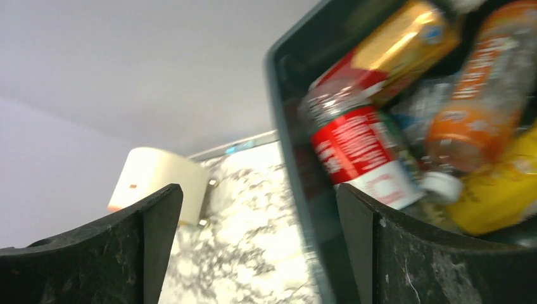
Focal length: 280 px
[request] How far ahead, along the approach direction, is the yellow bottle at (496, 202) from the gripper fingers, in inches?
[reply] 1.3
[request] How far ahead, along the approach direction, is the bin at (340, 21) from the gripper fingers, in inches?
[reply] 8.3
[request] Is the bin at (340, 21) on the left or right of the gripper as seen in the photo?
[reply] right
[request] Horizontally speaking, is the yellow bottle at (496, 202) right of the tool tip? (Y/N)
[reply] Y
